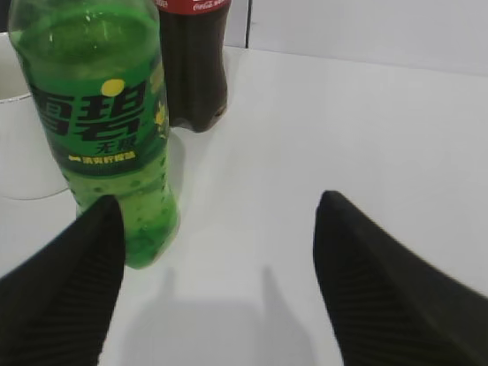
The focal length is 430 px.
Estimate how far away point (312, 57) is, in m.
0.413
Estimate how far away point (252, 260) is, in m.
0.259
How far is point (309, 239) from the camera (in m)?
0.269
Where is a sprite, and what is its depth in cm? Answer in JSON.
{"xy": [84, 23], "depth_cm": 15.4}
